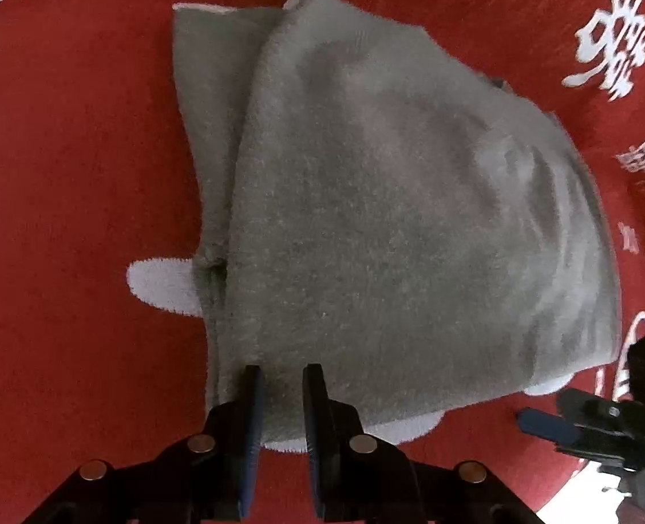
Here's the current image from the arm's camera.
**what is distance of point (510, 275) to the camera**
The distance between the lens and point (510, 275) is 19.3 centimetres.

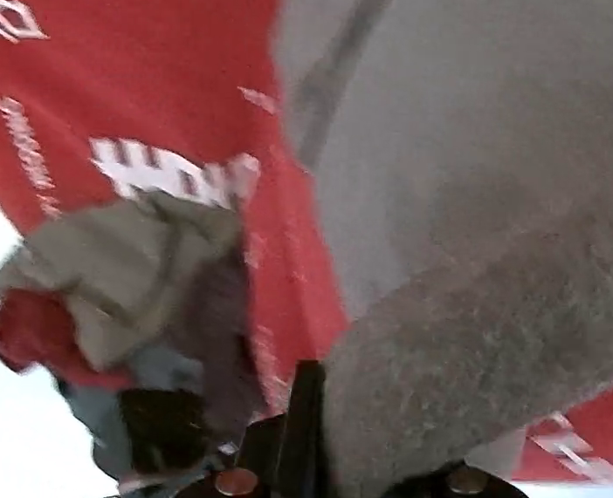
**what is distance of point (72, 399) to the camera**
The distance between the lens and point (72, 399) is 105.1 centimetres.

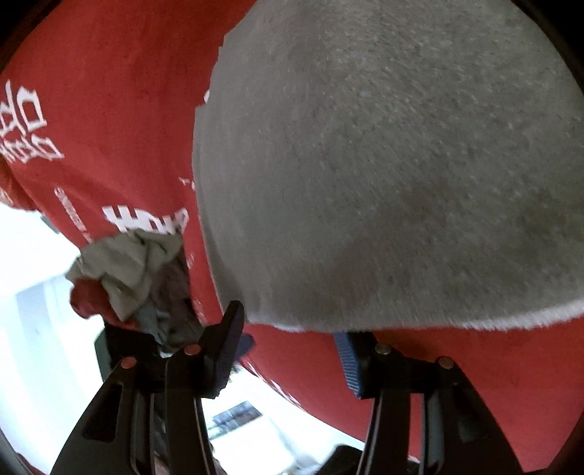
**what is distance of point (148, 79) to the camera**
The distance between the lens and point (148, 79) is 17.6 centimetres.

